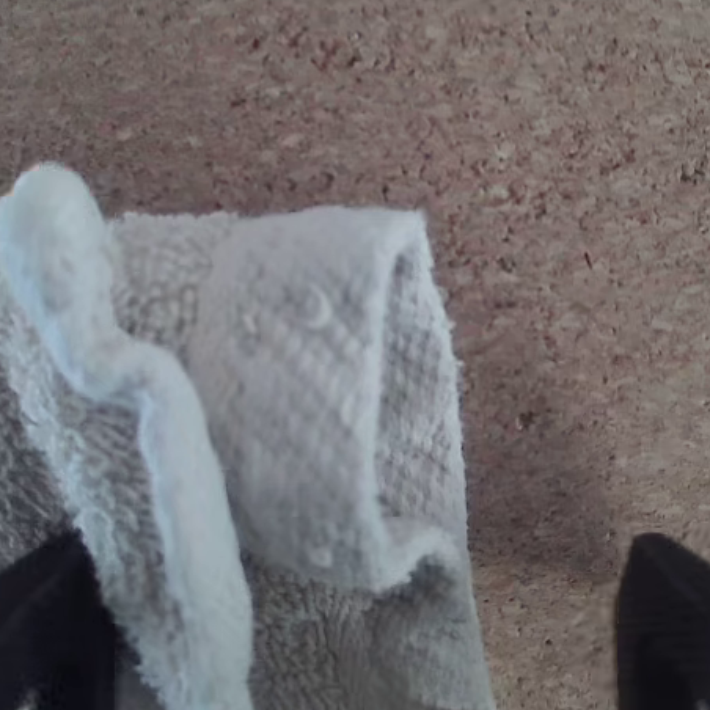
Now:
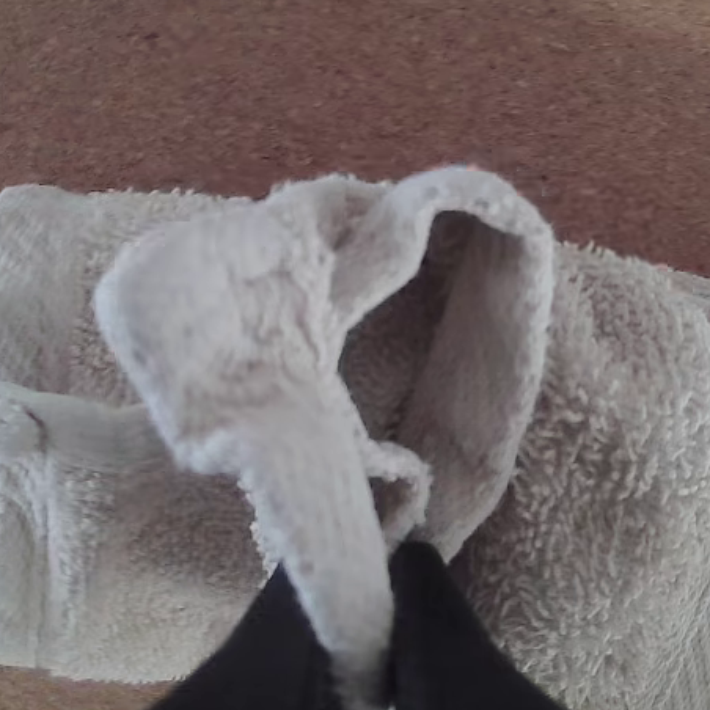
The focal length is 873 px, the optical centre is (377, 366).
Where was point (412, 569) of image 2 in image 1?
on the gripper
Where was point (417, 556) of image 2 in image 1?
on the gripper
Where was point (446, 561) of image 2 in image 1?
moved
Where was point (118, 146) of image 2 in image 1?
out of view
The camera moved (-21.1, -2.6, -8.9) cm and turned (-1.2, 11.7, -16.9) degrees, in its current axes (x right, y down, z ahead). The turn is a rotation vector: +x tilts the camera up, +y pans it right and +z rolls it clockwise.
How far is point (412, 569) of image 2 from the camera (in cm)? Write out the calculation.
Same point in image 1: it moves with the camera, so can't triangulate
Depth by eye ≈ 8.4 cm
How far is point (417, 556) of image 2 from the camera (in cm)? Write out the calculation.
Same point in image 1: it moves with the camera, so can't triangulate
Depth by eye ≈ 8.8 cm
